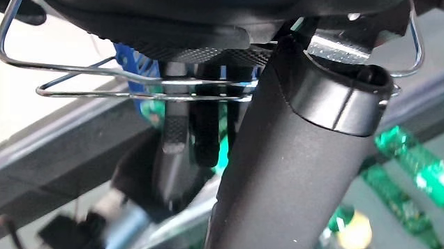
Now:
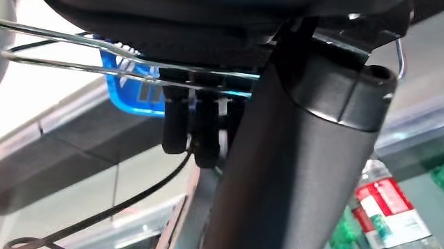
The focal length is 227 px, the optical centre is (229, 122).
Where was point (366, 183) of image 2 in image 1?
hidden
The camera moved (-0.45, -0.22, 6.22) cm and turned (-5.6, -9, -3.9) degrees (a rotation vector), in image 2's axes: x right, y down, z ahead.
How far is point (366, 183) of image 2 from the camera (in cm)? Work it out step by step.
Match in image 1: hidden, so can't triangulate
Depth by eye ~ 36.5 cm
